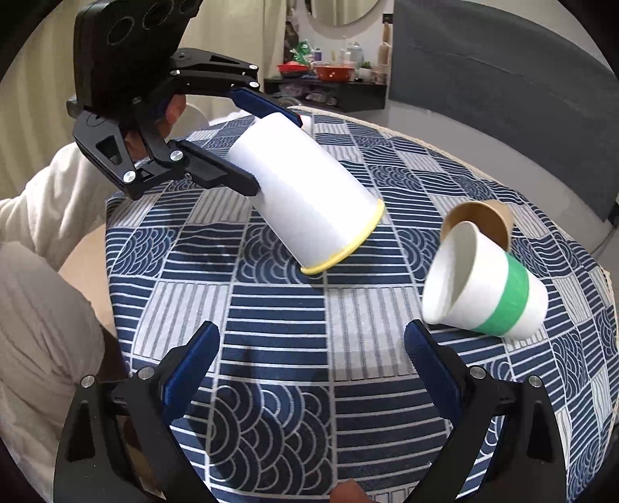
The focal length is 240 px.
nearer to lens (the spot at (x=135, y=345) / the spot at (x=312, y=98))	spot at (x=135, y=345)
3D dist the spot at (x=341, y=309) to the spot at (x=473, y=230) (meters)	0.107
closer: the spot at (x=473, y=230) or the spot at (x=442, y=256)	spot at (x=473, y=230)
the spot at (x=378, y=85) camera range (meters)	0.870
